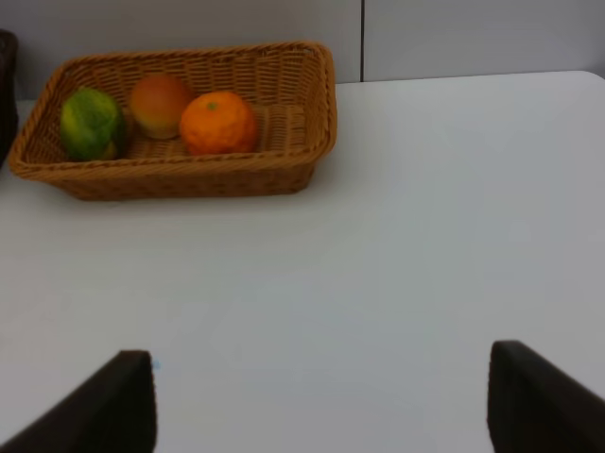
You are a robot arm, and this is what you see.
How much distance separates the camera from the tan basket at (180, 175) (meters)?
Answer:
0.499 meters
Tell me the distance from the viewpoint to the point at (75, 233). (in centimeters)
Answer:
53.9 centimeters
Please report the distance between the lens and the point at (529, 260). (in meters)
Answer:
0.473 meters
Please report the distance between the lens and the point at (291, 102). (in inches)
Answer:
25.1 inches
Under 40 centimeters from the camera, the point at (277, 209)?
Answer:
No
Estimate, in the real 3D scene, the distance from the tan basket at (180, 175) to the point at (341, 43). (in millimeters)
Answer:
262 millimeters
